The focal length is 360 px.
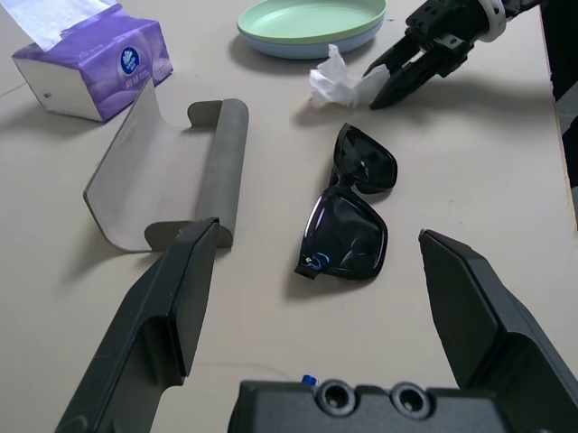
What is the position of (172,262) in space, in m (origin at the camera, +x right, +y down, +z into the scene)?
(-0.031, 0.012, 0.095)

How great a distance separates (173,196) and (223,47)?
0.29m

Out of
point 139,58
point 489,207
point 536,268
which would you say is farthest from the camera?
point 139,58

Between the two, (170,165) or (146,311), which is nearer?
(146,311)

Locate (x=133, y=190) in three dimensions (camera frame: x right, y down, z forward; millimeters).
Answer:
(-122, -22, 278)

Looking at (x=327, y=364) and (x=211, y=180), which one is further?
(x=211, y=180)

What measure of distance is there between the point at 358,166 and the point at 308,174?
4.5 cm

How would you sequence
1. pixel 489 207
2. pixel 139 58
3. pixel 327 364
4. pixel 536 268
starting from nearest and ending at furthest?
pixel 327 364 < pixel 536 268 < pixel 489 207 < pixel 139 58

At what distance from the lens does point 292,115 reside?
0.36m

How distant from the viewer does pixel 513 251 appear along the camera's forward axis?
236 mm

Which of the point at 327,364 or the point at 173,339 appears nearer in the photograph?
the point at 173,339

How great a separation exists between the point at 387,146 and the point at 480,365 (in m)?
0.26

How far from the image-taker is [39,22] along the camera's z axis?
0.34 meters

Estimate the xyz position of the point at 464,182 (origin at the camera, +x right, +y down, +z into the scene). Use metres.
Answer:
(0.141, -0.029, 0.283)

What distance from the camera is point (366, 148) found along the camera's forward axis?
294 mm

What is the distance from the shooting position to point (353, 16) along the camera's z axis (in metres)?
0.51

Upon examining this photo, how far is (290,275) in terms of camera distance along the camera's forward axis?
23.4cm

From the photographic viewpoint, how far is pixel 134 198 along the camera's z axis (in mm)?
278

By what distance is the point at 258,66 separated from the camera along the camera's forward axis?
439mm

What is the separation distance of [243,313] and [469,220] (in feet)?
0.57

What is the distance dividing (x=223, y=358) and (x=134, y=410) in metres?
0.13

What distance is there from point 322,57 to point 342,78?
106mm

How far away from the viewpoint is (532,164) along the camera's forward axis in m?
0.29
